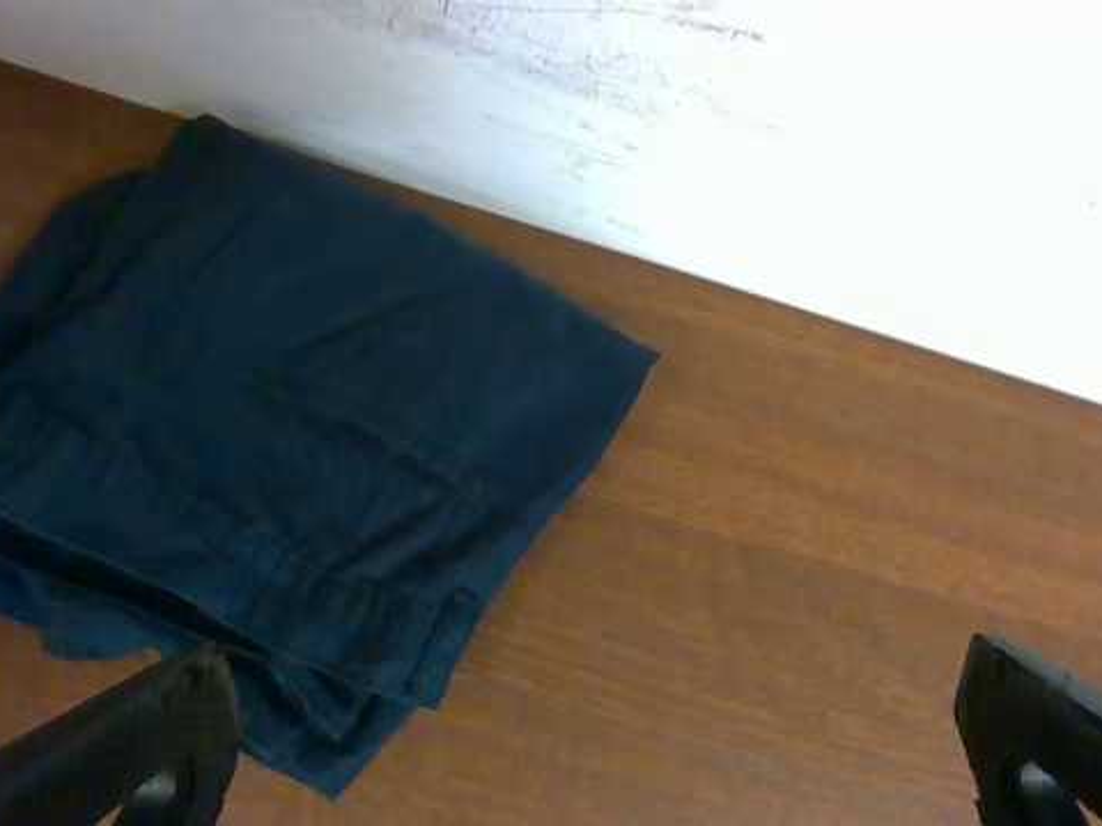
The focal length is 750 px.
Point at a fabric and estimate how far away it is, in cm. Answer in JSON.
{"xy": [258, 434], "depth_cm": 34.0}
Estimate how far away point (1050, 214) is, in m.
0.337
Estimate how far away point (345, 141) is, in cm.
41.4
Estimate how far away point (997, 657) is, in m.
0.087
